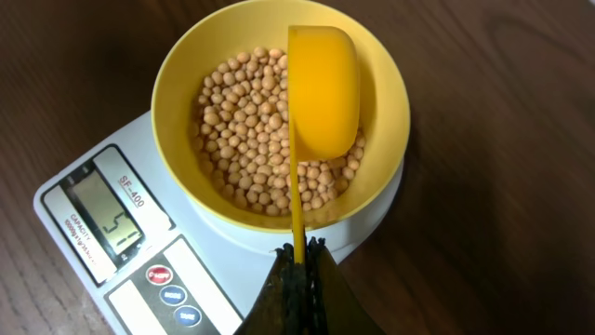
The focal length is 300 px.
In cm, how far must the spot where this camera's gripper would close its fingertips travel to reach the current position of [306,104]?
6.8

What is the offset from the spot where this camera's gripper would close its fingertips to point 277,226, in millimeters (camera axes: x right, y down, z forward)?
(-7, -8, 37)

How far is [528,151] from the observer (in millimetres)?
243

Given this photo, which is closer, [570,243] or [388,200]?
[388,200]

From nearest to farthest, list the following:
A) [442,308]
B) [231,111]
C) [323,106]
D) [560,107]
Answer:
[323,106], [231,111], [442,308], [560,107]

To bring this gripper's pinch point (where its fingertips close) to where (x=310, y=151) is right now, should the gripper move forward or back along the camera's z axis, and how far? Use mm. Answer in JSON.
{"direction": "forward", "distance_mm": 39}

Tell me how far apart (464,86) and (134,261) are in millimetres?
278

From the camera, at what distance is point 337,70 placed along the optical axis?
12.6 centimetres

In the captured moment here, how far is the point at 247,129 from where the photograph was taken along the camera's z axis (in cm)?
16.7

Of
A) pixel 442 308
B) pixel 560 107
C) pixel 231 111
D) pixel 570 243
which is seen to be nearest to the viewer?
pixel 231 111

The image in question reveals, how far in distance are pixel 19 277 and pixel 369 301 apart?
0.219 metres

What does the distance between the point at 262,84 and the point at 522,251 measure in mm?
221

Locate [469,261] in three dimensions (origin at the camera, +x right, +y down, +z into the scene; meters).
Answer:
(0.125, 0.068, 0.214)

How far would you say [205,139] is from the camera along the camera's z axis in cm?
16.1

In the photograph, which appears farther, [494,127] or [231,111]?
[494,127]

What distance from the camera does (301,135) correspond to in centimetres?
12.9

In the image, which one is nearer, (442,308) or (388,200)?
(388,200)

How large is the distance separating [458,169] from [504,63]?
0.114 m

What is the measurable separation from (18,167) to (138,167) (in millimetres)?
89

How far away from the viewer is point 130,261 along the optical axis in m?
0.175

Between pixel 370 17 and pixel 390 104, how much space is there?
0.485 ft

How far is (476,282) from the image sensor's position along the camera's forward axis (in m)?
0.210

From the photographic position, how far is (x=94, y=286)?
0.172m

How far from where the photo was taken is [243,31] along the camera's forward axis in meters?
0.162

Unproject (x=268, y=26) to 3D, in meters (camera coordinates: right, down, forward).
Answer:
(-0.014, -0.076, 0.164)

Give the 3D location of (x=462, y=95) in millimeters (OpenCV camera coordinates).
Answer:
(140, -59, 250)

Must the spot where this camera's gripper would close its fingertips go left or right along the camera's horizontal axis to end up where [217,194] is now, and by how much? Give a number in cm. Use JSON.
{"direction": "left", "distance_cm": 3.8}
